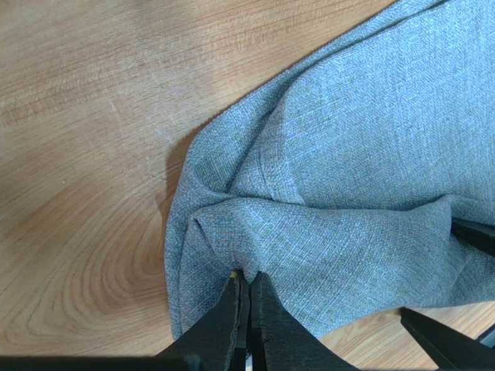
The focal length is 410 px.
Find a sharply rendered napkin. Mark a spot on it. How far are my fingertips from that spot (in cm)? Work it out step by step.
Where the fingertips would meet: pixel (250, 283), depth ≈ 14.9 cm
Sharply rendered napkin: pixel (375, 142), depth ≈ 18.2 cm
Ahead = object depth - fingertip depth = 18.2 - 14.9 = 3.3 cm
Right of the fingertips ≈ 5.5 cm
Down from the fingertips ≈ -5.8 cm
Straight-line distance = √(ahead² + right² + down²) = √(3.3² + 5.5² + (-5.8)²) = 8.6 cm
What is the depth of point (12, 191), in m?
0.120
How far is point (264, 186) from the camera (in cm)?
15.5
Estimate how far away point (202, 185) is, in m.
0.144
